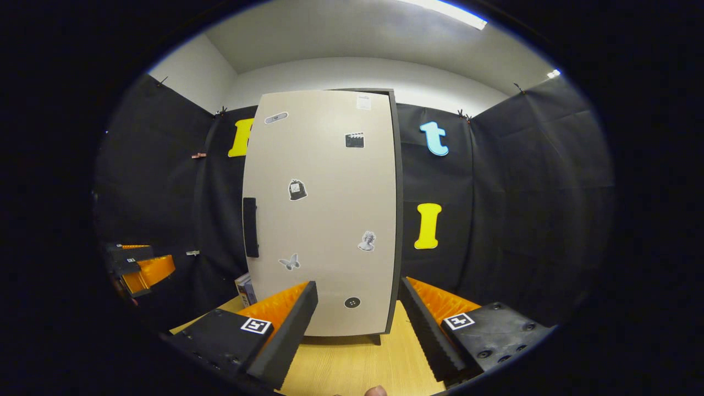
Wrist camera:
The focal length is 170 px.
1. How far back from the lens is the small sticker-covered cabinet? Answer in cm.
26.8
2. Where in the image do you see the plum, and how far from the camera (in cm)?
not found
